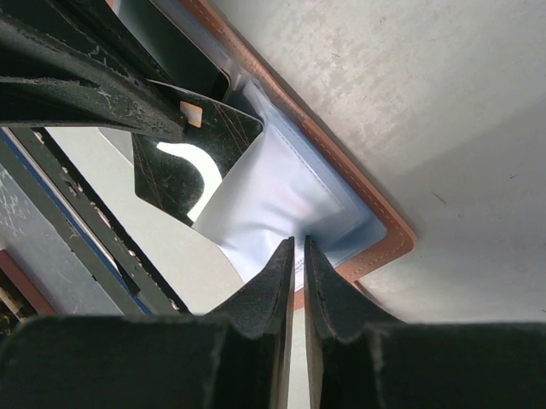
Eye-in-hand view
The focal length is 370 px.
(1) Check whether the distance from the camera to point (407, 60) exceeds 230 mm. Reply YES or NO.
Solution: NO.
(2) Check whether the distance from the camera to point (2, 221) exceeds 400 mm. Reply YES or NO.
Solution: YES.
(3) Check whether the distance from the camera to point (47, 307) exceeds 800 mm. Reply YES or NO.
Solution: NO.
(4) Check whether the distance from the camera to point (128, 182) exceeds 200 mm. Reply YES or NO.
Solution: YES.
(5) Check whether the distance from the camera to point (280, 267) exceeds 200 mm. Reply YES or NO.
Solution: NO.
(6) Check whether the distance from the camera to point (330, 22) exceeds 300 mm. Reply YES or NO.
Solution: NO.
